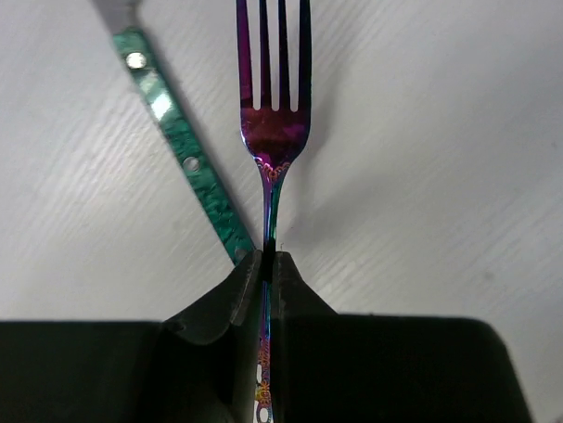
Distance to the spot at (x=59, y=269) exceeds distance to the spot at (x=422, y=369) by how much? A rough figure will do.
15 centimetres

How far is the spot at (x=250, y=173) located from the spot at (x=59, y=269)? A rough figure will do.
11 centimetres

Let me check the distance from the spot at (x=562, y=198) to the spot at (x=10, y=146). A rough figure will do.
25 centimetres

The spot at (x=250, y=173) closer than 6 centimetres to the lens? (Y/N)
N

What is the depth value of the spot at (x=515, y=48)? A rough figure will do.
14 centimetres

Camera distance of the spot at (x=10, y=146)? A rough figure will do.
16 centimetres

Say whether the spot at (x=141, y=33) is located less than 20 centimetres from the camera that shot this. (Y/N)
Y

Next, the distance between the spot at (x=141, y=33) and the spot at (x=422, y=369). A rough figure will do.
16 centimetres

